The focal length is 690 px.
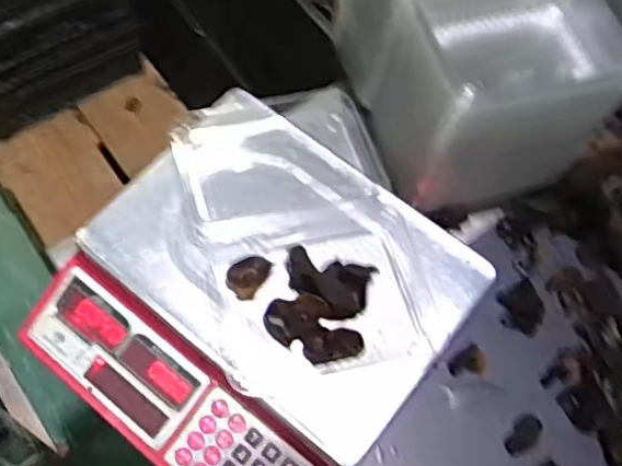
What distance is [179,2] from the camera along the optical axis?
4.113 ft

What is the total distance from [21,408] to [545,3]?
1060mm

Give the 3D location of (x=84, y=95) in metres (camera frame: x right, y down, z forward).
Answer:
(-0.497, -0.302, 1.475)

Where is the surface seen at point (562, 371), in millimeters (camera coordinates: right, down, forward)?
(234, 130, 685)

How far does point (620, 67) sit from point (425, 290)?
0.255 metres

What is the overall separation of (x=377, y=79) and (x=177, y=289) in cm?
32.5

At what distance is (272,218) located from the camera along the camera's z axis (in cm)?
59.7

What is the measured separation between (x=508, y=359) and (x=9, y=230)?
1.214 m

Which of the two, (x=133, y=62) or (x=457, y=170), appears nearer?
(x=457, y=170)

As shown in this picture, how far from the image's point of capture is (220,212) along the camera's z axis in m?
0.594

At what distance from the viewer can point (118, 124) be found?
147.6cm

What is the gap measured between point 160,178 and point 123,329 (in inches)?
5.32

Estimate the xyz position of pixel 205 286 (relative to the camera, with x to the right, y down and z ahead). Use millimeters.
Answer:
(-88, 44, 567)

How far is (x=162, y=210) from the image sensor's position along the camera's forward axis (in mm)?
589

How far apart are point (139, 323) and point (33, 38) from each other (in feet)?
2.913

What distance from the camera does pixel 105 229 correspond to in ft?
1.883

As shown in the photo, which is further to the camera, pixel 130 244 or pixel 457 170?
pixel 457 170

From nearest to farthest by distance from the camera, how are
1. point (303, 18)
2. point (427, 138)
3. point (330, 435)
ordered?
1. point (330, 435)
2. point (427, 138)
3. point (303, 18)

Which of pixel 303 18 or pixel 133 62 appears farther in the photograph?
pixel 133 62

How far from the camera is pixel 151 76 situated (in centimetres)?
154.7

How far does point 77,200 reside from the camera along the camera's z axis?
1.426 metres

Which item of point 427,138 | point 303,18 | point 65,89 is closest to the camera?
point 427,138

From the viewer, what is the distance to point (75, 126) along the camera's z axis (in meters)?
1.453
